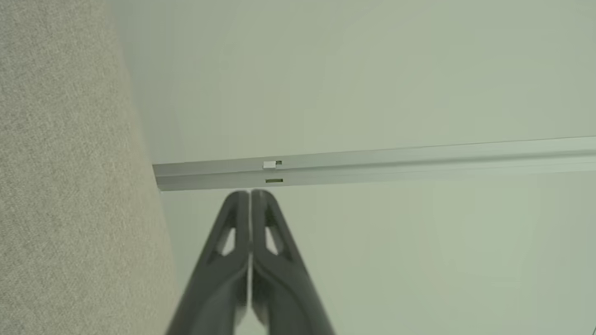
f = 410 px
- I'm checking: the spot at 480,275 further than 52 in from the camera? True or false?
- false
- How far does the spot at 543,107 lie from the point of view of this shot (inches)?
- 27.7 in
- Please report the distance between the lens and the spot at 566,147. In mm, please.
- 736 mm
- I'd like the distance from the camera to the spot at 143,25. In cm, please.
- 61.6 cm
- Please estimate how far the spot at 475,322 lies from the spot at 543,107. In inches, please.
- 18.5 in
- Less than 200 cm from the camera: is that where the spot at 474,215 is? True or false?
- true
